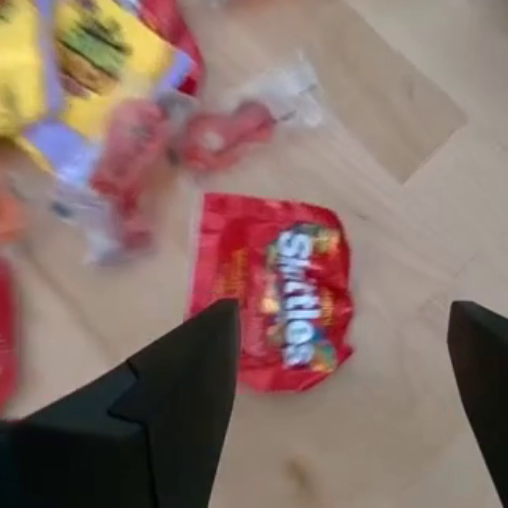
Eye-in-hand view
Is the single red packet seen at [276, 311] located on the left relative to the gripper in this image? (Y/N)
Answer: Y
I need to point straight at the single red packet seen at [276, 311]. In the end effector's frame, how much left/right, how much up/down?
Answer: You'd move 1.9 centimetres left and 4.5 centimetres down.
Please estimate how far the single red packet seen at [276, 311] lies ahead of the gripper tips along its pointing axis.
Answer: Close to 8.0 centimetres.
